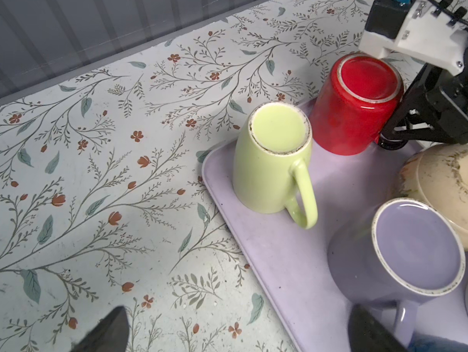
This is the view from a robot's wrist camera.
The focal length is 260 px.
The lilac tray at pixel <284, 251> vs. the red mug at pixel <361, 91>: which is farther from the gripper fingertips?
=> red mug
are the fingers sitting to the right of the green mug at pixel <274, 141>? True or false?
=> false
Suppose the gripper extends 0.08 m forward. Do the fingertips end up short of the point level with the green mug at pixel <274, 141>? True or false?
=> true
